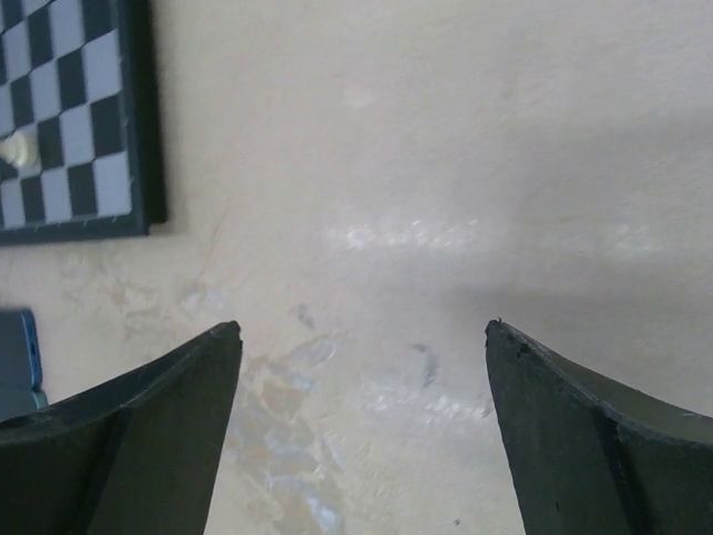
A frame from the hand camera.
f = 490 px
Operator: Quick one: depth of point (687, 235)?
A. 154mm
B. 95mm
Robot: A. 154mm
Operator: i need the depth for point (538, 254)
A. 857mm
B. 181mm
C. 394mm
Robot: B. 181mm
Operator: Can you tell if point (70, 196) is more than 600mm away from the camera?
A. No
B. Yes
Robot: A. No
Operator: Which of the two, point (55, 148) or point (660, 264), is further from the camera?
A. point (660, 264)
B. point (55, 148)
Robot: B. point (55, 148)
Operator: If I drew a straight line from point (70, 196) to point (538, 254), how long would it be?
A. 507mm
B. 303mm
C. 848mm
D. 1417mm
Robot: B. 303mm
